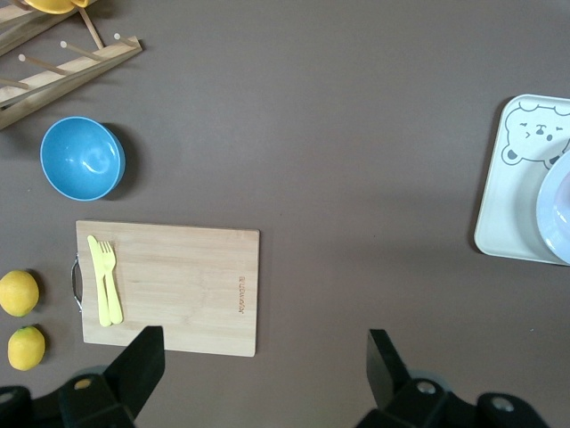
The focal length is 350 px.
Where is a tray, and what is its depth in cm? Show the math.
Location: (533, 134)
Edge pixels: (521, 259), (523, 95)
Size in pixels = √((523 − 521)² + (259 − 95)²) = 164 px
Actual size ≈ 27.3 cm
Distance from the camera = focal length × actual size / size in pixels = 350 × 27.3 / 164 = 58.3 cm
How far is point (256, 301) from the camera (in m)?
0.626
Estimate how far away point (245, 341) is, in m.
0.635
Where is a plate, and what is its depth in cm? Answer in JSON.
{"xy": [553, 201], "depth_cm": 57.5}
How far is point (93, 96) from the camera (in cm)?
58.8
